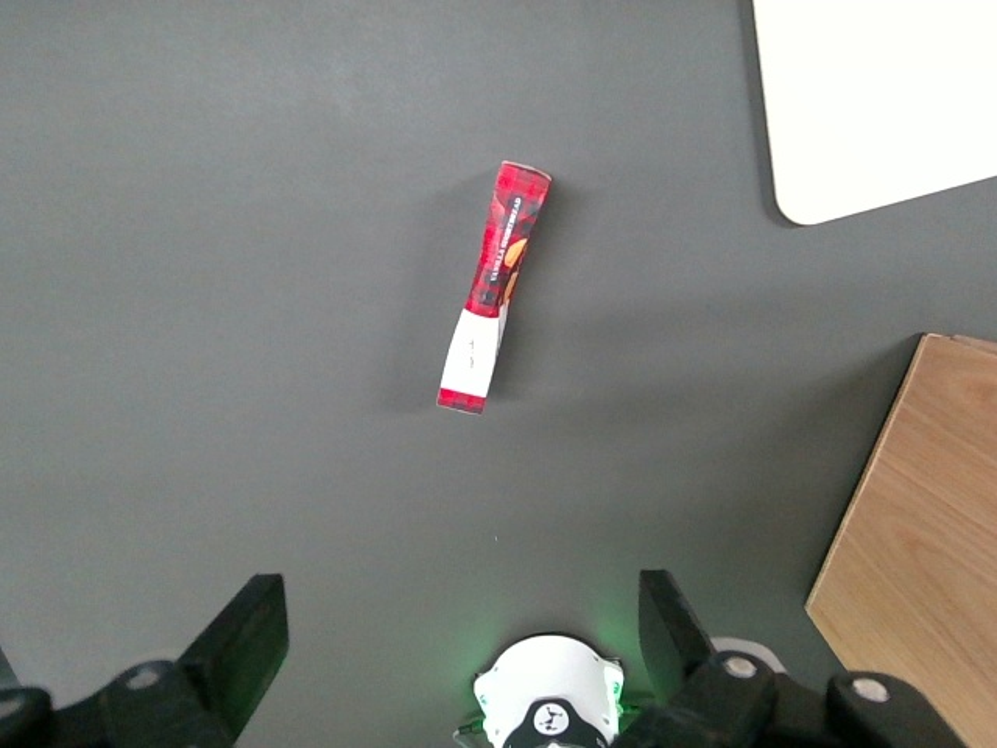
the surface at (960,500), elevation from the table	0.129 metres.
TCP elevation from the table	0.452 metres.
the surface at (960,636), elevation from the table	0.184 metres.
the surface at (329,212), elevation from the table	0.000 metres.
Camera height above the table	0.590 metres.
